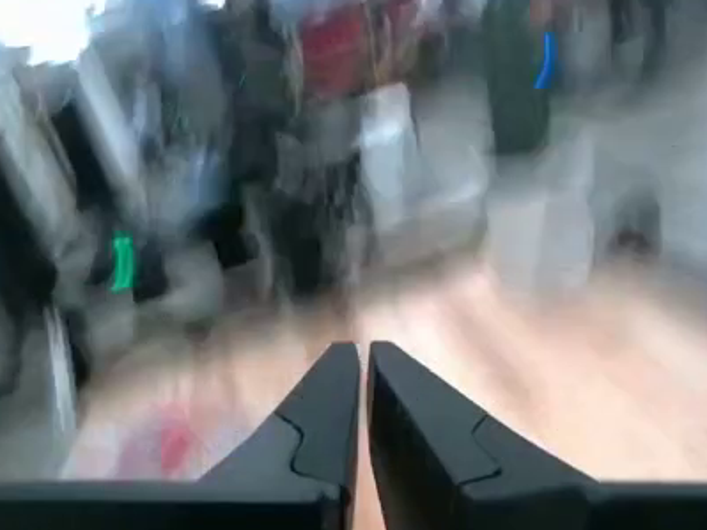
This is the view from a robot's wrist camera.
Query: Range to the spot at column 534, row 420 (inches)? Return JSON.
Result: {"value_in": 19.8}
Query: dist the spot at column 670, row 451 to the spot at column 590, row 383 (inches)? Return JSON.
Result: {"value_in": 3.8}
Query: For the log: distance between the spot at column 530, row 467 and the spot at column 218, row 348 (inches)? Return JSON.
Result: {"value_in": 29.2}
